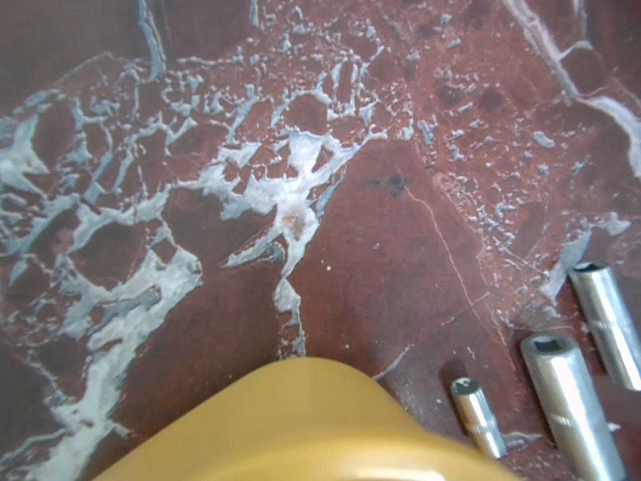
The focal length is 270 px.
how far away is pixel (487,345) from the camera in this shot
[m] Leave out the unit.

0.12

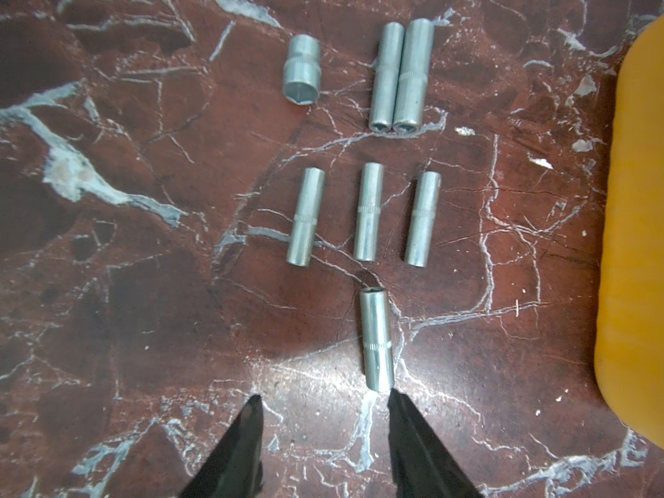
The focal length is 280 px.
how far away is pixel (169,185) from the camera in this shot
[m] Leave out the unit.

0.14

